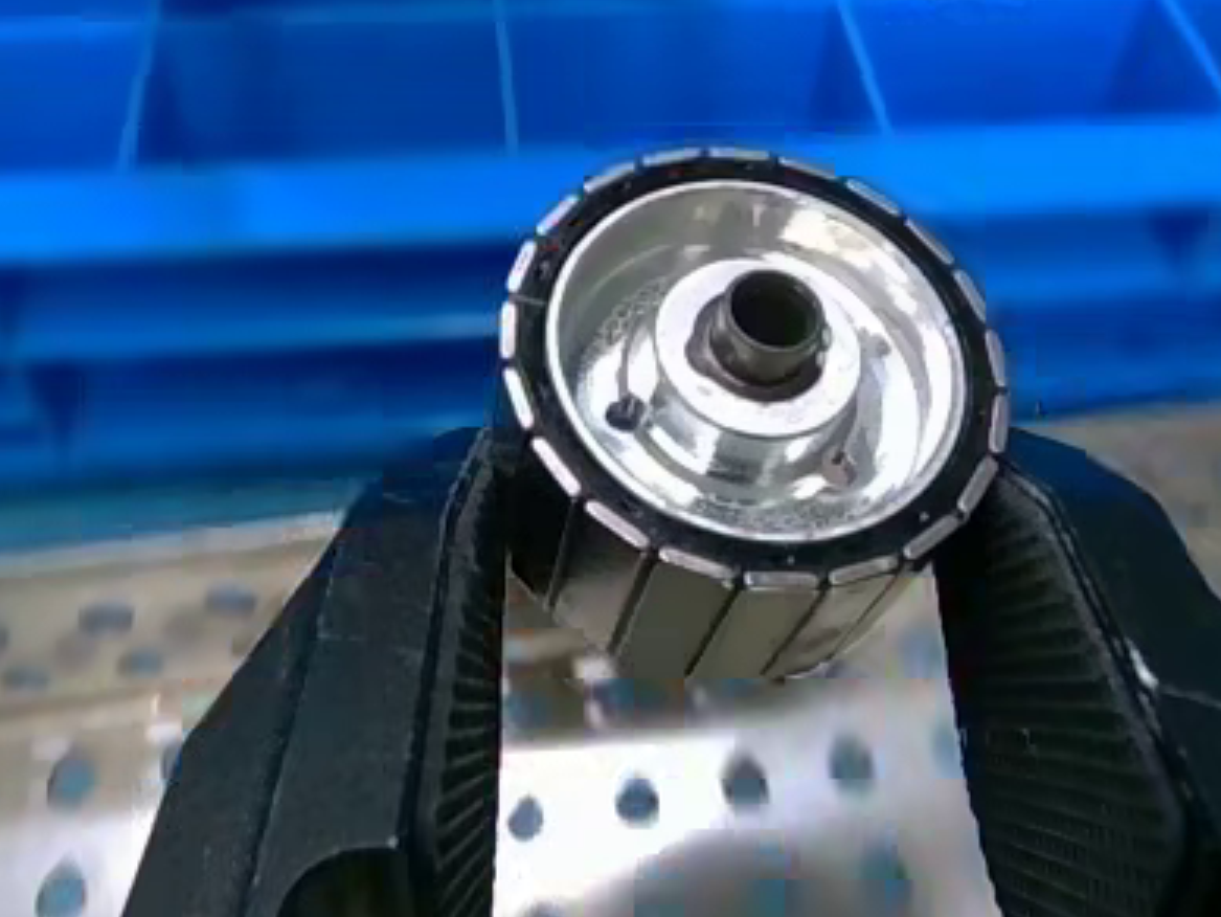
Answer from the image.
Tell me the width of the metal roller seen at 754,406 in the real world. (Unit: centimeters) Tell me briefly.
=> The metal roller seen at 754,406 is approximately 3.4 centimeters in width.
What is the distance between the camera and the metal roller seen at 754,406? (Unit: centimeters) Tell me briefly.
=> The camera sees the metal roller seen at 754,406 at a depth of 7.9 centimeters.
